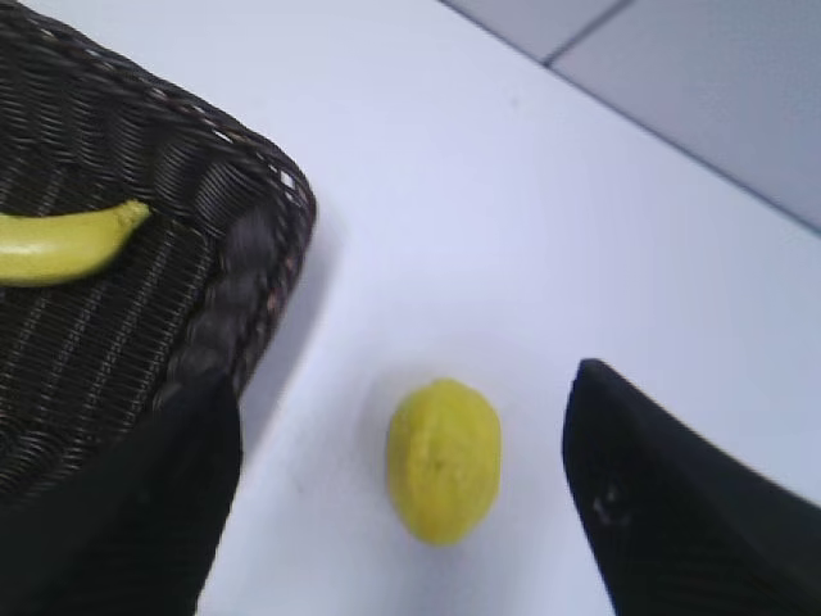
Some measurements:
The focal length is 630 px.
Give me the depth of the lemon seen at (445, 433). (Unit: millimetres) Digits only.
305

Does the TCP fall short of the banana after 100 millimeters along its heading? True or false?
True.

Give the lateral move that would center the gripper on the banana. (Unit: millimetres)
170 left

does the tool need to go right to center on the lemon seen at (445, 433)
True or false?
True.

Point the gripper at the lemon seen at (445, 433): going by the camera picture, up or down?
down

